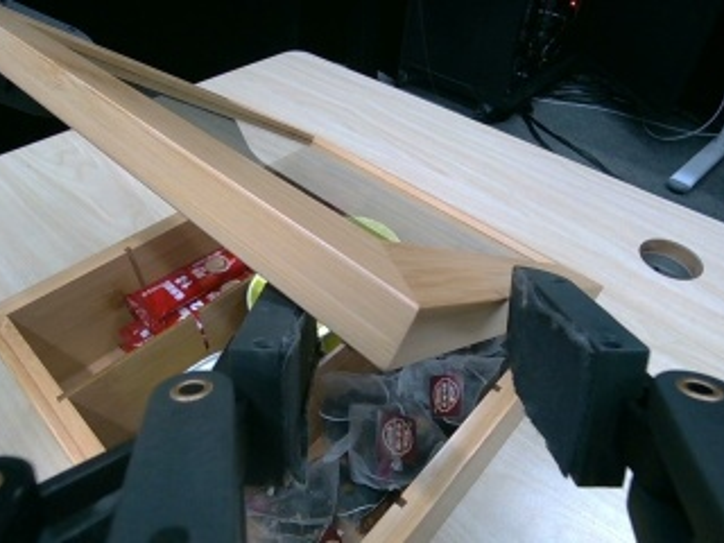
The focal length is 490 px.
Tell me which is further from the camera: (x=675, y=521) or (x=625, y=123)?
(x=625, y=123)

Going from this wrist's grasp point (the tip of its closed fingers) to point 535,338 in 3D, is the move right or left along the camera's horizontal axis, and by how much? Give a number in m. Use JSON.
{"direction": "right", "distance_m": 0.019}

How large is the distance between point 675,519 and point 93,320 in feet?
1.006

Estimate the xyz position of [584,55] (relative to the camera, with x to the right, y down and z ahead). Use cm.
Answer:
(92.1, -89.3, 200.3)

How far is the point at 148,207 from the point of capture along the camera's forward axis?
0.438 m

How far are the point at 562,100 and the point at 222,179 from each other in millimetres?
2197

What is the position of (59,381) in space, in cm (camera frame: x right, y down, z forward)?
(-18.1, 6.6, 29.6)

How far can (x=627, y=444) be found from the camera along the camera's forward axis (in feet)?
0.228

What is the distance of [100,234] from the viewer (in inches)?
16.17

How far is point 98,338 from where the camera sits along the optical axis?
0.996ft

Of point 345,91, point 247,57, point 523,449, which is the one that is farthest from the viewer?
point 247,57

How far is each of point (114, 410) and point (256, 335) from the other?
0.691 feet

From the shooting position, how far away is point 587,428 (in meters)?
0.071

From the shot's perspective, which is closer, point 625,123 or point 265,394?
point 265,394

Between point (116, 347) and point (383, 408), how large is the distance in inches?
7.64

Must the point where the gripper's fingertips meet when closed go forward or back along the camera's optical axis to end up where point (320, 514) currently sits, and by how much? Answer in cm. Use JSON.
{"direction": "forward", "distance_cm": 11.5}

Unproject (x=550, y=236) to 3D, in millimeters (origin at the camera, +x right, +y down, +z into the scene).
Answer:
(163, -30, 422)

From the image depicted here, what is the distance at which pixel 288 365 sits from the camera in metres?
0.071

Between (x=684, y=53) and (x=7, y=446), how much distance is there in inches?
74.22

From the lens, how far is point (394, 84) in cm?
193.7

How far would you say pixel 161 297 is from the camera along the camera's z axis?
0.289m

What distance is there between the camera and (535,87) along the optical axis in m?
1.834

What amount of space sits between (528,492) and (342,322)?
23.6 cm

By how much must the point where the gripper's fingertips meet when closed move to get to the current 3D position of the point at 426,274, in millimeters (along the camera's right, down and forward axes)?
(1, -6, -21)

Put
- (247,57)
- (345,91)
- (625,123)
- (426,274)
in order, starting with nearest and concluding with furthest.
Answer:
1. (426,274)
2. (345,91)
3. (247,57)
4. (625,123)

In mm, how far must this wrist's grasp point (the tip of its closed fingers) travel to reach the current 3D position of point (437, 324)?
27

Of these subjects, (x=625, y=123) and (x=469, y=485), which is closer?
(x=469, y=485)
